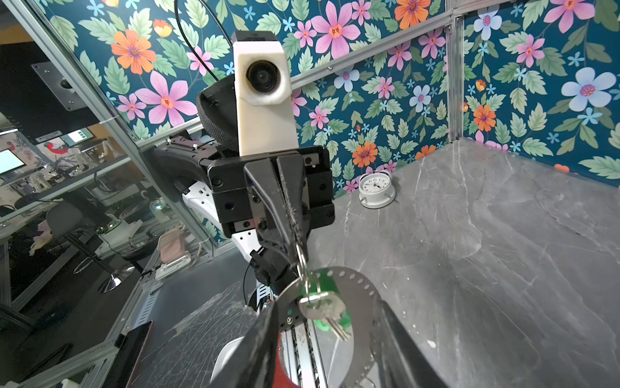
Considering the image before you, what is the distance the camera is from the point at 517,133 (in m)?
0.661

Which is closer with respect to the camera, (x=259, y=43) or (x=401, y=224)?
(x=259, y=43)

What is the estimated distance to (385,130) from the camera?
2.677 feet

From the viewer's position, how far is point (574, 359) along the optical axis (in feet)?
0.990

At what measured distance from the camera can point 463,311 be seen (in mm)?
390

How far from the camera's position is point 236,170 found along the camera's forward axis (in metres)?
0.167

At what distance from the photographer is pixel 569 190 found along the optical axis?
509 millimetres

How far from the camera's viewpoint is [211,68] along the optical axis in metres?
0.588

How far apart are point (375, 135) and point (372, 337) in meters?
0.751

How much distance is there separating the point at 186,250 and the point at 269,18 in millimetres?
767

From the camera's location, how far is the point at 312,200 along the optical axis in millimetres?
204

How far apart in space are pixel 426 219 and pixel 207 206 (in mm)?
534

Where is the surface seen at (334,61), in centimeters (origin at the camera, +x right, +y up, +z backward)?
(2.9, 34.7, -64.5)

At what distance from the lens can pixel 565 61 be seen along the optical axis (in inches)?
19.58

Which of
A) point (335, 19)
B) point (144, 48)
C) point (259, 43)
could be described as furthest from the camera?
point (335, 19)

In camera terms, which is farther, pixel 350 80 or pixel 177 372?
pixel 350 80

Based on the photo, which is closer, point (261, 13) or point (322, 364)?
point (322, 364)

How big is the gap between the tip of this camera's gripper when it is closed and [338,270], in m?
0.033

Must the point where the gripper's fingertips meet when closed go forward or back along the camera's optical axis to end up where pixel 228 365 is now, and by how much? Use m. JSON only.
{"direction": "back", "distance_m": 0.034}

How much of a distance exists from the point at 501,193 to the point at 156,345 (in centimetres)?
94.5

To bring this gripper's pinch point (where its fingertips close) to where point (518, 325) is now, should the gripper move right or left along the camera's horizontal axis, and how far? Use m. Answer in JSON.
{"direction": "right", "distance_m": 0.313}

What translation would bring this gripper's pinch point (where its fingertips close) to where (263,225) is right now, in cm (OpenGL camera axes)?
(-4.8, 2.1, -8.0)

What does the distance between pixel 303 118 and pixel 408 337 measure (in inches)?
27.72

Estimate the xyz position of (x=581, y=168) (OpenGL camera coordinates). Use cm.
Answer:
(64.3, 4.4, -54.3)

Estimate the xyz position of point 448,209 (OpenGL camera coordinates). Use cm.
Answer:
(32.9, -5.7, -58.5)

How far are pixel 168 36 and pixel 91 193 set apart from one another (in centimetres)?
53.6

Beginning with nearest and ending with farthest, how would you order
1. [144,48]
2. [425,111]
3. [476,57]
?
1. [144,48]
2. [476,57]
3. [425,111]
